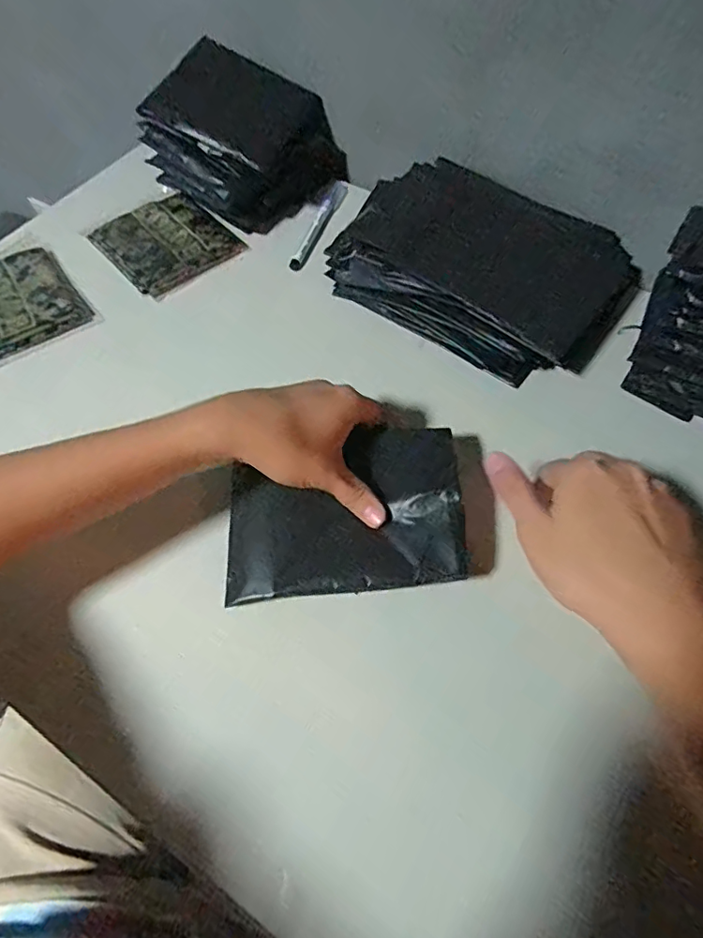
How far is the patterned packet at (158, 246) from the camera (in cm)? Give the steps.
Edges: (87, 236), (247, 247)
True span ≈ 17.0 cm
Apparent span = √((247 − 87)² + (247 − 236)²) = 160 px
Focal length ≈ 530 px
Depth = focal length × true span ÷ apparent span = 530 × 17.0 ÷ 160 = 56.3 cm
